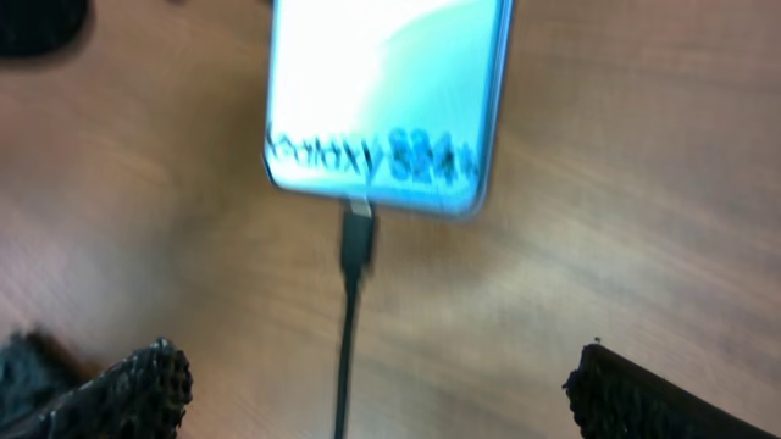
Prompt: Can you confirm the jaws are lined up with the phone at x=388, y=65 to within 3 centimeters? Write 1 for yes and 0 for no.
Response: 0

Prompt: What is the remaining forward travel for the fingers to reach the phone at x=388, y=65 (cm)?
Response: 4.2 centimeters

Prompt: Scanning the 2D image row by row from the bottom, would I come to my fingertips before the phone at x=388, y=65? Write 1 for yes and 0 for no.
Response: 1

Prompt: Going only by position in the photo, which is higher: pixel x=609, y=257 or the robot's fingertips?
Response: pixel x=609, y=257

